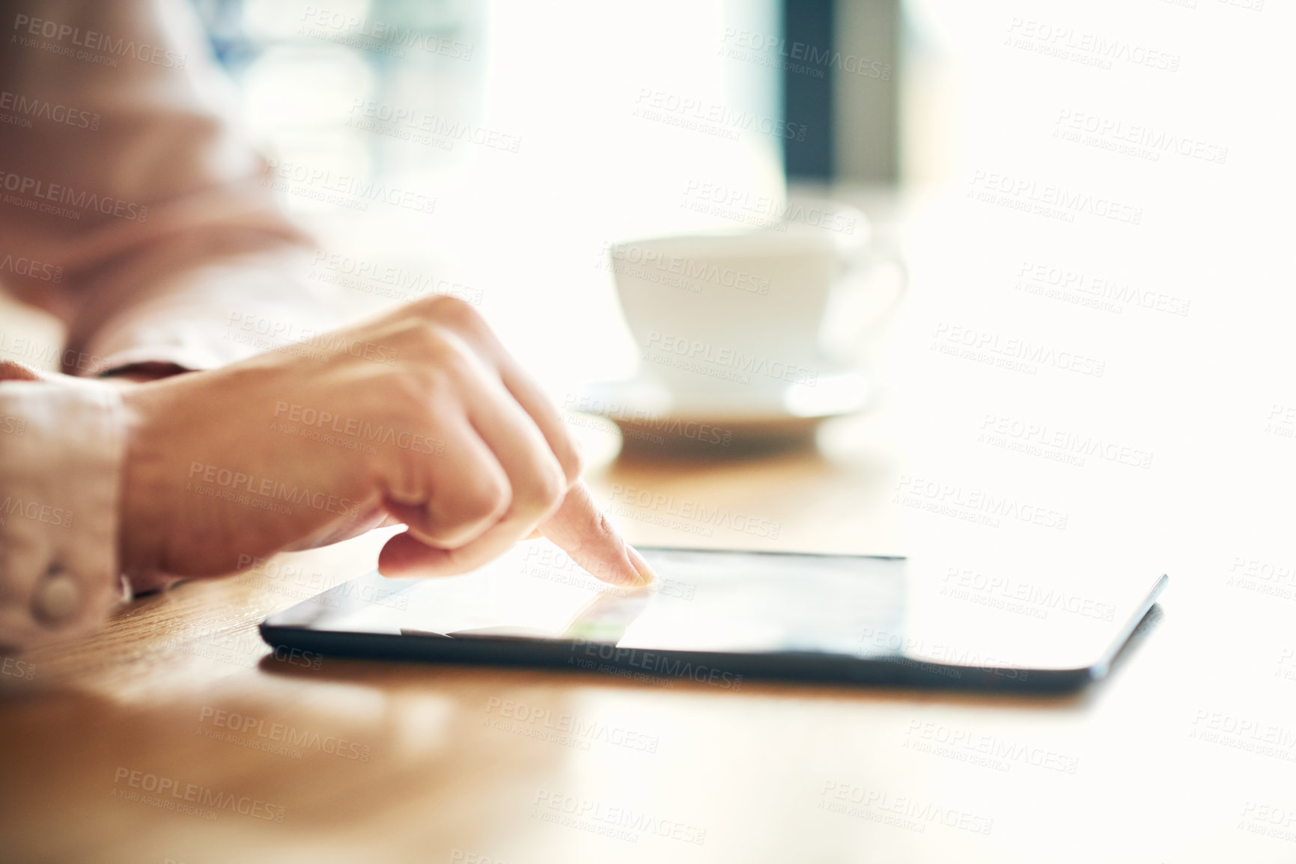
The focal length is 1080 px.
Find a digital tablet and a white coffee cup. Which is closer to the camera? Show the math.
Digital tablet: at (727, 624), depth ≈ 24.1 cm
White coffee cup: at (737, 308), depth ≈ 49.9 cm
Depths: 24.1 < 49.9
Closer: digital tablet
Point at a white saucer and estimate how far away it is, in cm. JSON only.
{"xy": [726, 403], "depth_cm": 50.0}
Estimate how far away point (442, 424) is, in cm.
25.0
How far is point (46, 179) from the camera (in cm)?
52.4
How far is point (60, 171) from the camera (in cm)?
52.5
